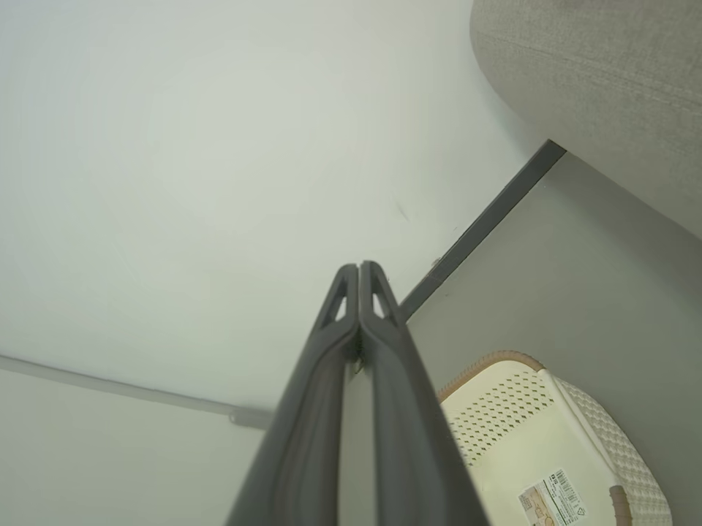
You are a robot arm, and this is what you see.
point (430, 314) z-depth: 783 millimeters.
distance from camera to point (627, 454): 338 millimeters.
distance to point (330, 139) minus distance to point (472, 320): -120 millimeters.
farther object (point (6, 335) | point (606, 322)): Point (6, 335).
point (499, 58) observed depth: 341 millimeters.
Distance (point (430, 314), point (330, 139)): 428 millimeters.
